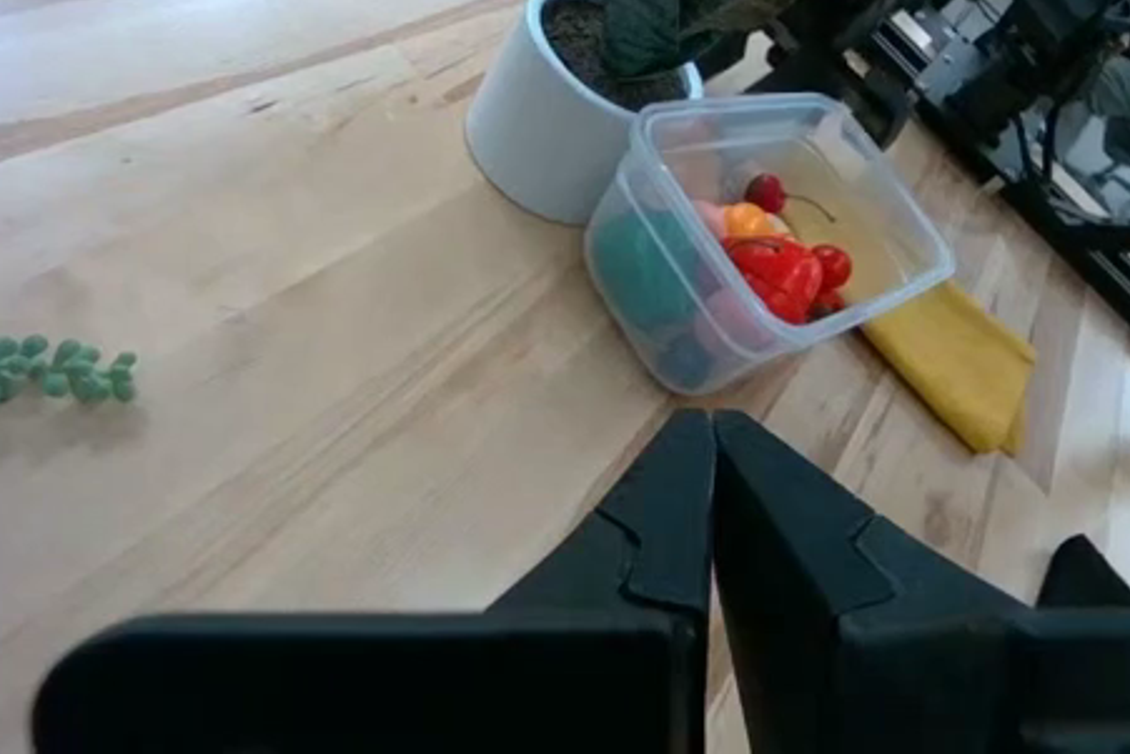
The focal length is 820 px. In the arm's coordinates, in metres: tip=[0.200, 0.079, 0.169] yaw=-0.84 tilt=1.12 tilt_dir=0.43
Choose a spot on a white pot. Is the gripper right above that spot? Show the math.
White pot: pixel (547, 129)
Where the gripper would land: (345, 734)
Error right in the image ≈ 0.020 m
Error up in the image ≈ 0.238 m
Image right, in the arm's axes = (cos(yaw), sin(yaw)) = (cos(-0.84), sin(-0.84)) = (0.667, -0.745)
Image up, in the arm's axes = (-sin(yaw), cos(yaw)) = (0.745, 0.667)
Move = error right * image right + error up * image up = 0.020 * (0.667, -0.745) + 0.238 * (0.745, 0.667) = (0.191, 0.144) m
Target = tip + move = (0.200, 0.079) + (0.191, 0.144) = (0.391, 0.223) m
Length of the move = sqrt(0.191^2 + 0.144^2) = 0.239 m
Lined up (within 0.02 m)? 0.239 >= 0.02, so no
